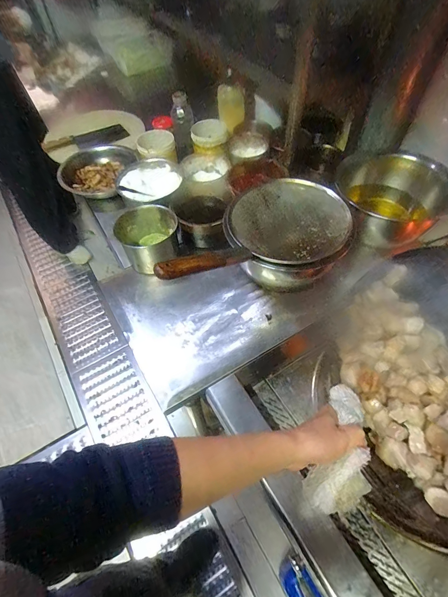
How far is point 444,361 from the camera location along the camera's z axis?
50.6 centimetres

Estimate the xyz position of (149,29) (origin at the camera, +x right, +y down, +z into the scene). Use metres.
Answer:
(-0.317, -1.153, 1.382)

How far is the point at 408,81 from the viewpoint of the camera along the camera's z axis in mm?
754

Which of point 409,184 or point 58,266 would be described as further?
point 58,266

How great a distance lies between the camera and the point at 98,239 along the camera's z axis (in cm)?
193.4

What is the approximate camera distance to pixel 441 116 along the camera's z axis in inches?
31.44

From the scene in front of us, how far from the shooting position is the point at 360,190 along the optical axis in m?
0.911

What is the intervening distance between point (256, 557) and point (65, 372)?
1123 mm

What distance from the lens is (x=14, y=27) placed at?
1.433 meters

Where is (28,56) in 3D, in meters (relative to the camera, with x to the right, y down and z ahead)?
(-0.839, -1.040, 1.389)

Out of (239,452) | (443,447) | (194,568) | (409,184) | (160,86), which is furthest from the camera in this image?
(160,86)

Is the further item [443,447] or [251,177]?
[251,177]

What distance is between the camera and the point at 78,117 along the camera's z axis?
1526 mm

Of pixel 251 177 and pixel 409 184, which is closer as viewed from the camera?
pixel 409 184

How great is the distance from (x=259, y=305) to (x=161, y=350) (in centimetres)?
25.5

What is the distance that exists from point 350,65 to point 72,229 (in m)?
1.969

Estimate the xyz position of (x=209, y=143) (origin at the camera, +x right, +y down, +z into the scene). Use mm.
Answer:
(-44, -489, 1019)

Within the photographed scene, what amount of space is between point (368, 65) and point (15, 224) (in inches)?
84.35

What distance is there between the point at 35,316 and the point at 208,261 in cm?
156.8

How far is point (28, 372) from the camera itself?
1.598m

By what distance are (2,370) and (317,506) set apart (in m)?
1.711

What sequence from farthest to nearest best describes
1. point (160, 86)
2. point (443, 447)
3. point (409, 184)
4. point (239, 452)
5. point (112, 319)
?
1. point (160, 86)
2. point (112, 319)
3. point (409, 184)
4. point (443, 447)
5. point (239, 452)

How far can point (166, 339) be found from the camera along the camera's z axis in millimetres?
747
